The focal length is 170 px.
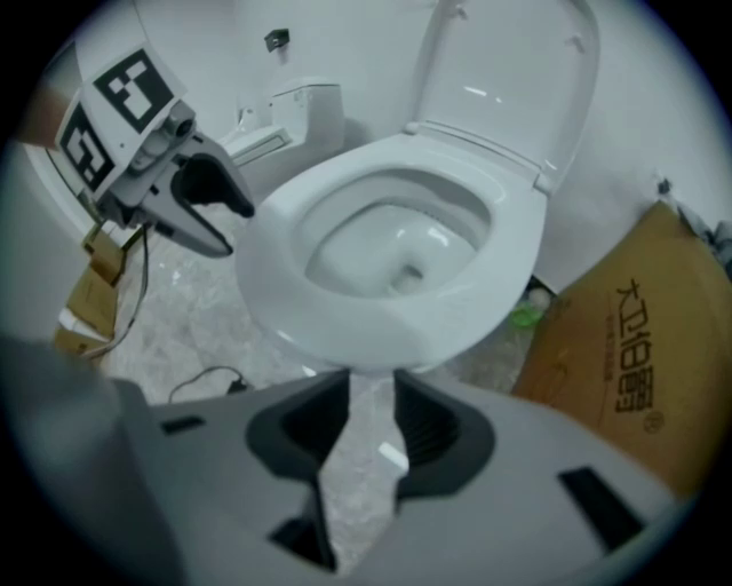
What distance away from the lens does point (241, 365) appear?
49.9cm

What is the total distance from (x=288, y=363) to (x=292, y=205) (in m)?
0.51

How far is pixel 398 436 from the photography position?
41.1 centimetres

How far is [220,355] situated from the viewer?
0.51 meters

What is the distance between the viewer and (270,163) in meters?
0.53

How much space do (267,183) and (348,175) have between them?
0.59m

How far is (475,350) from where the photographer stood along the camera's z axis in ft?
1.76

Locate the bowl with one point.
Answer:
(400, 252)

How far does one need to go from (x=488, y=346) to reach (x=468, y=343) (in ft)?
1.91

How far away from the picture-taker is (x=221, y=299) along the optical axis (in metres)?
0.62

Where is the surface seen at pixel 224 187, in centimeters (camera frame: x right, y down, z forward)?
(-16.0, -11.1, 14.0)

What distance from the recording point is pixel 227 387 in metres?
0.46

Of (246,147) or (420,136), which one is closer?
(420,136)

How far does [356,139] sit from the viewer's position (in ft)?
2.50

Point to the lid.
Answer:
(503, 81)

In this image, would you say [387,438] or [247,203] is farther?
[387,438]

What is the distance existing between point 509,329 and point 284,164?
112.2 cm

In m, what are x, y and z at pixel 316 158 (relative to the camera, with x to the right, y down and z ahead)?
(-0.238, -0.574, 0.641)

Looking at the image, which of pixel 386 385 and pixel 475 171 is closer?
pixel 475 171
